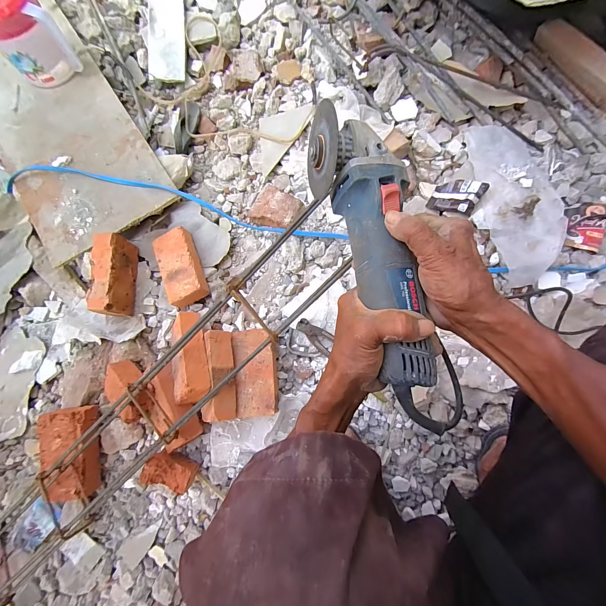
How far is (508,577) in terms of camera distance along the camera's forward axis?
246 millimetres

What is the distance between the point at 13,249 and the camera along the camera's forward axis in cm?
62.1

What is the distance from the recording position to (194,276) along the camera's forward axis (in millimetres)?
554

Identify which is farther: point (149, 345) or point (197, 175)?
point (197, 175)

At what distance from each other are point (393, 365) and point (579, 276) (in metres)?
0.56

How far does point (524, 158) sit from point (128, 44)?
0.99 metres

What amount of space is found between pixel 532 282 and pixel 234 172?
0.66 meters

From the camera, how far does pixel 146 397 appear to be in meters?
0.50

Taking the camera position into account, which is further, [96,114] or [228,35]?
[228,35]

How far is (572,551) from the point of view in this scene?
226 mm

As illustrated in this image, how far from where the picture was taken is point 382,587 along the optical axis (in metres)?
0.11

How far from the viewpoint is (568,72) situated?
1.878 feet

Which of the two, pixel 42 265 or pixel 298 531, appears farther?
pixel 42 265

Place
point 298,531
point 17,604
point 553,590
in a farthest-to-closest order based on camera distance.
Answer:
point 17,604 > point 553,590 > point 298,531

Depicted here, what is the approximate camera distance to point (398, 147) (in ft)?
1.93

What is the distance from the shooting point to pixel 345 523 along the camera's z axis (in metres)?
0.12

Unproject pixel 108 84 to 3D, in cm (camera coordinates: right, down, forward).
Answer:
(-47.2, -53.2, 67.2)

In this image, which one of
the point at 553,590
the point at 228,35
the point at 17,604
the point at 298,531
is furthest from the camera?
the point at 228,35

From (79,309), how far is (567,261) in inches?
39.84

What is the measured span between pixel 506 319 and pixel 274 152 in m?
0.59

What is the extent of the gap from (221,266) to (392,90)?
55.0 cm

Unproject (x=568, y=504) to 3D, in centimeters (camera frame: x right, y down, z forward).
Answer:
(22.4, 17.0, 23.3)

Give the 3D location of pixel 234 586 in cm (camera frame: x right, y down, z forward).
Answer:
(-2.9, 11.9, 11.6)
